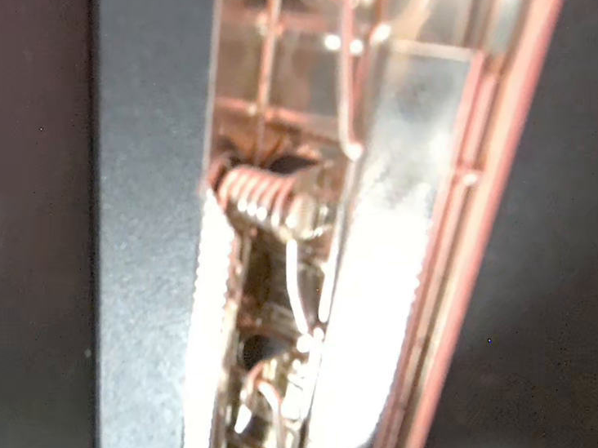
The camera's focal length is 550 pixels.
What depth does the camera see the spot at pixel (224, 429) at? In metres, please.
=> 0.098 m
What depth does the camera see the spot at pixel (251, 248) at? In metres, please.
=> 0.093 m
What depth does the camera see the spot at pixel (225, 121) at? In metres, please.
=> 0.092 m
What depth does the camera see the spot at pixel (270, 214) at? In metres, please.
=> 0.086 m
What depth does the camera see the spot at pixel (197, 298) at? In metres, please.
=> 0.096 m
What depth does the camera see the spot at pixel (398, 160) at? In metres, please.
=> 0.080 m
